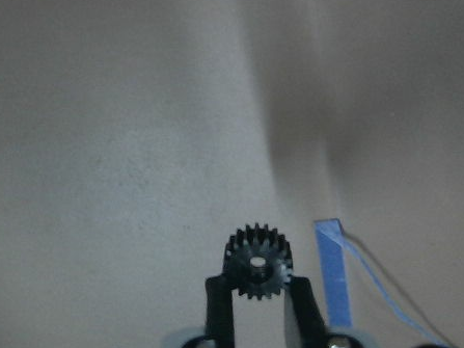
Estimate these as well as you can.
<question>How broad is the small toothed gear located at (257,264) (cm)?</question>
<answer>2.3</answer>
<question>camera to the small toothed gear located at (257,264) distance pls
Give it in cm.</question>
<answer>16.9</answer>
